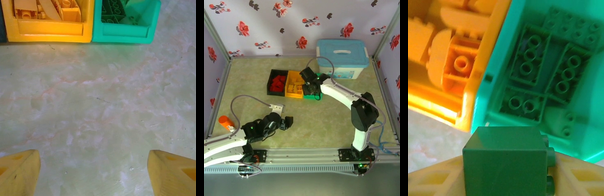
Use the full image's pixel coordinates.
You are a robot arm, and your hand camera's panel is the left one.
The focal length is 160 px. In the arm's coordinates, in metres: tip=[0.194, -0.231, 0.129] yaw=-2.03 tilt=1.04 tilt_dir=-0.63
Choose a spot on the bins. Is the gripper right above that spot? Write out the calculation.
Bins: pixel (124, 25)
Spot straight below the gripper: (65, 166)
Gap right in the picture ≈ 0.070 m
Gap up in the picture ≈ 0.217 m
Picture right, in the arm's axes = (cos(yaw), sin(yaw)) = (cos(-2.03), sin(-2.03)) = (-0.443, -0.896)
Picture up, in the arm's axes = (-sin(yaw), cos(yaw)) = (0.896, -0.443)
Move = gap right × picture right + gap up × picture up = 0.070 × (-0.443, -0.896) + 0.217 × (0.896, -0.443) = (0.163, -0.159) m
New position = tip + move = (0.194, -0.231) + (0.163, -0.159) = (0.357, -0.390) m
Distance to move = √(0.163² + (-0.159)²) = 0.228 m
Lined up (within 0.02 m)? 0.228 ≥ 0.02, so no
